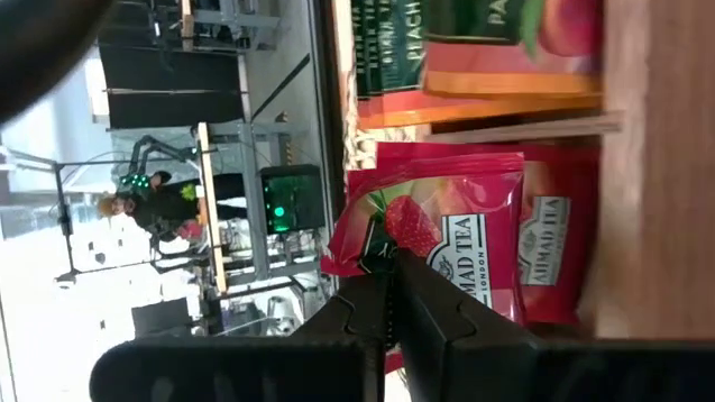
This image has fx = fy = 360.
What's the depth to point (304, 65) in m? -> 2.73 m
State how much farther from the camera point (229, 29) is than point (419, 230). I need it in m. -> 3.08 m
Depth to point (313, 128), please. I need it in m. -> 2.72 m
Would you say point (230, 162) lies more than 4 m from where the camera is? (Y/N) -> N
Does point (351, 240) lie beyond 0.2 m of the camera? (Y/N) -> N
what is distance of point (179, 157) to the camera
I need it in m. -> 3.05 m
